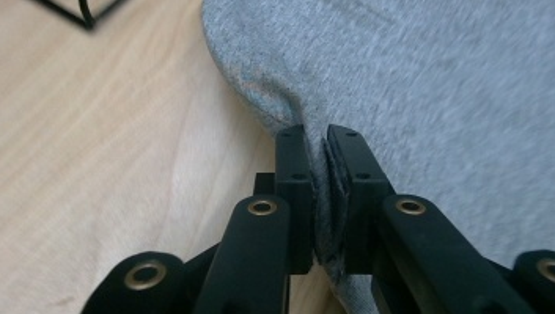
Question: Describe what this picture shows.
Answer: A black two-fingered gripper pinches the edge of a piece of grey fabric on a light wooden surface, with part of a thin black object at the top left.

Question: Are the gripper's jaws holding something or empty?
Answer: The jaws are closed on a pinched fold of grey fabric.

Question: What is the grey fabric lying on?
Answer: The grey fabric is lying on a light wooden surface.

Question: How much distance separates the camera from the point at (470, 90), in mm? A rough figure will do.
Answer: 137

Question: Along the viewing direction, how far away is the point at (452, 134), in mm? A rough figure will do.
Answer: 124

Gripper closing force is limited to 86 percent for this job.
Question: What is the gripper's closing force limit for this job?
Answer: The closing force limit is 86 percent.

